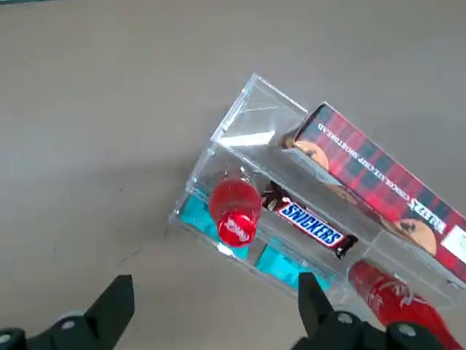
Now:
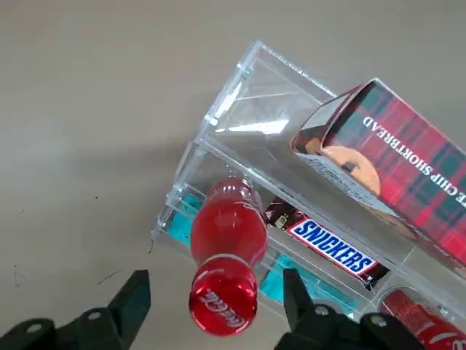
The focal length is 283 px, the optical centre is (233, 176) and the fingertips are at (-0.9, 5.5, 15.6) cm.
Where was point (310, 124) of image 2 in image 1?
[289, 129]
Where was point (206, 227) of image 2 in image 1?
[222, 195]
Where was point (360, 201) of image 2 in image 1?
[323, 181]
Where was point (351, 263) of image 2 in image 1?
[325, 237]
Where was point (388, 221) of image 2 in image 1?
[342, 194]
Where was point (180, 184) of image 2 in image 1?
[196, 175]
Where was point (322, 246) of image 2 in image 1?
[303, 223]
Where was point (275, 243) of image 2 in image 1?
[267, 228]
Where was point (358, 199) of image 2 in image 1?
[322, 179]
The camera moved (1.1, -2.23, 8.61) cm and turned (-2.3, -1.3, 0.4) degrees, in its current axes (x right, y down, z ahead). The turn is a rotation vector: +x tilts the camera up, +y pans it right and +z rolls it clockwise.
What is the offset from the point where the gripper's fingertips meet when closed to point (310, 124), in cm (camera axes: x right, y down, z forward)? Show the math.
Match in image 1: (289, 129)
Lens distortion: small
Corrected for the turn = (289, 129) rotated by (2.3, 1.3, -0.4) degrees = (296, 117)
Disparity in x = 296 − 310 = -14 px
Pixels from centre = 296 − 233 = 63 px
Depth = (focal length × move right − pixels from centre × move ahead) ÷ disparity = (283 × 1.1 − 63 × 8.61) ÷ (-14) = (311.3 − 542.43) ÷ (-14) = -231.13 ÷ (-14) = 16.5 cm
Right of the camera = (x − centre x) × depth ÷ focal length = (310 − 233) × 16.5 ÷ 283 = 4.5 cm
Down from the camera = (y − centre y) × depth ÷ focal length = (124 − 176) × 16.5 ÷ 283 = -3.0 cm
Offset = (right, down, depth) − fingertips = (4.5, -3.0, 16.5) − (-0.9, 5.5, 15.6) = (5.4, -8.5, 0.9) cm
Between the fingers? no
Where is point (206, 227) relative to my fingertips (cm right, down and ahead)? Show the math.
Match in image 1: (222, 195)
Lens distortion: small
Corrected for the turn = (222, 195) rotated by (2.3, 1.3, -0.4) degrees = (229, 184)
Disparity in y = 184 − 227 = -43 px
Pixels from centre = 184 − 176 = 8 px
Depth = (focal length × move down − pixels from centre × move ahead) ÷ disparity = (283 × (-2.23) − 8 × 8.61) ÷ (-43) = (-631.09 − 68.88) ÷ (-43) = -699.97 ÷ (-43) = 16.3 cm
Right of the camera = (x − centre x) × depth ÷ focal length = (206 − 233) × 16.3 ÷ 283 = -1.6 cm
Down from the camera = (y − centre y) × depth ÷ focal length = (227 − 176) × 16.3 ÷ 283 = 2.9 cm
Offset = (right, down, depth) − fingertips = (-1.6, 2.9, 16.3) − (-0.9, 5.5, 15.6) = (-0.7, -2.6, 0.7) cm
Between the fingers? no
